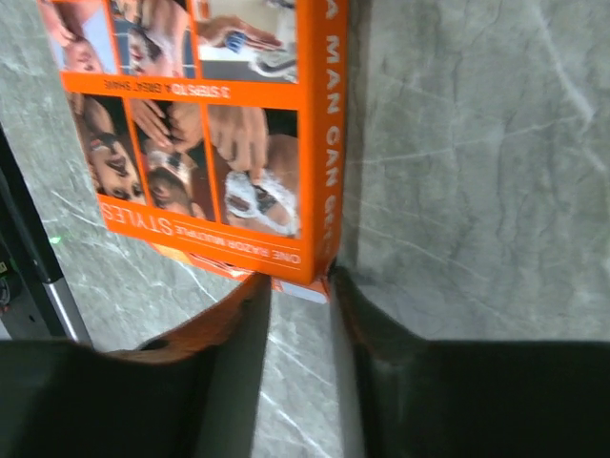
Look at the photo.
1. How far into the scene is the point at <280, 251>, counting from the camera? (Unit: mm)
The depth is 119 millimetres.
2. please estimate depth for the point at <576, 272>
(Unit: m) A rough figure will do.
Depth: 0.11 metres.
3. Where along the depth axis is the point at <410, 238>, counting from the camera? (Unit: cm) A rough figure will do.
Estimated at 13 centimetres.
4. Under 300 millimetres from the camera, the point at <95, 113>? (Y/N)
Y
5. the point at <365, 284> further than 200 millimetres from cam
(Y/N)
N
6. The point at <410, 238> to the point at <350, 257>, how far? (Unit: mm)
Straight line: 25 millimetres.
